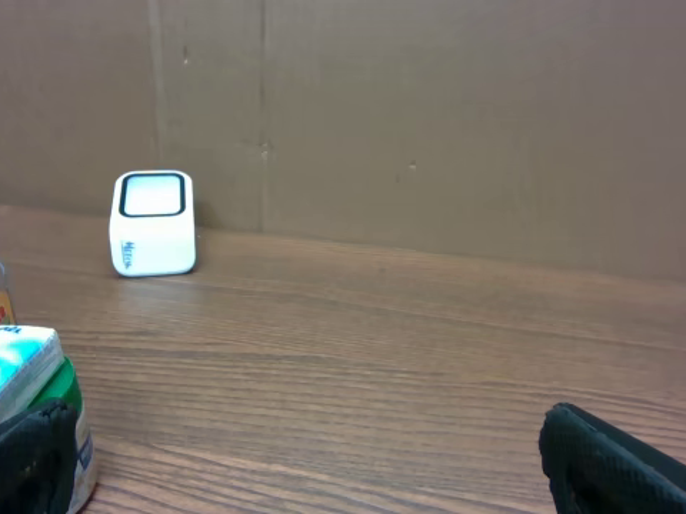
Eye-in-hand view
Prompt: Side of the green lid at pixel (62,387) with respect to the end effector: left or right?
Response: left

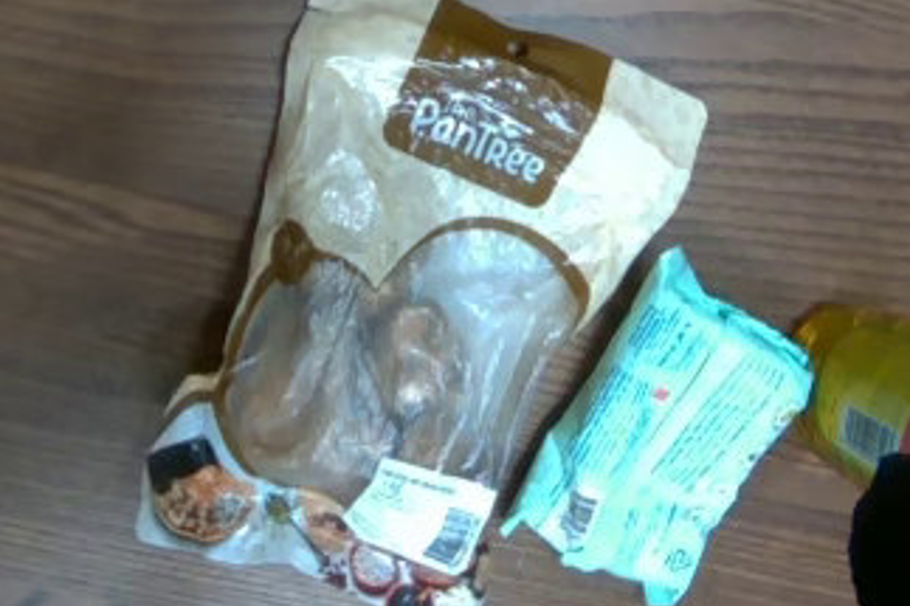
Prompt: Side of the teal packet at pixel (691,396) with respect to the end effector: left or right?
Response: right

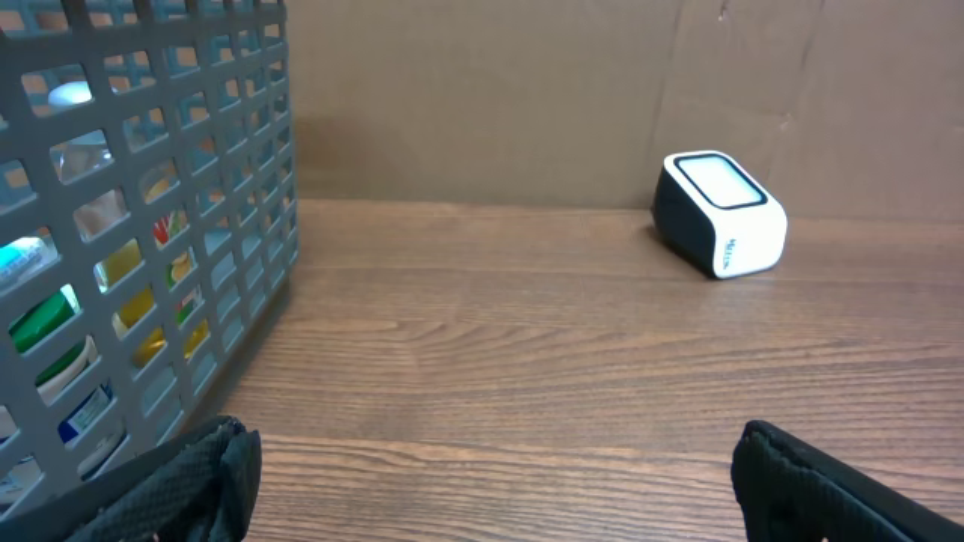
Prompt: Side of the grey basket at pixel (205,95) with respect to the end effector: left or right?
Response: left

